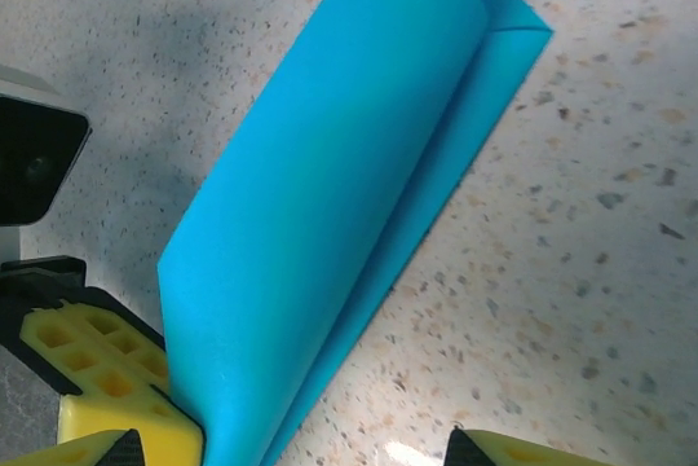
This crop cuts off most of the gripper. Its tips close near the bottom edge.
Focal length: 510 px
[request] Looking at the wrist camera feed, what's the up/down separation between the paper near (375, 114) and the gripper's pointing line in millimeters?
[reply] 53 millimeters up.
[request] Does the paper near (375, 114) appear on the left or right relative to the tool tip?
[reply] Right.
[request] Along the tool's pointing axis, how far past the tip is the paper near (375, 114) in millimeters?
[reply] 45 millimeters.
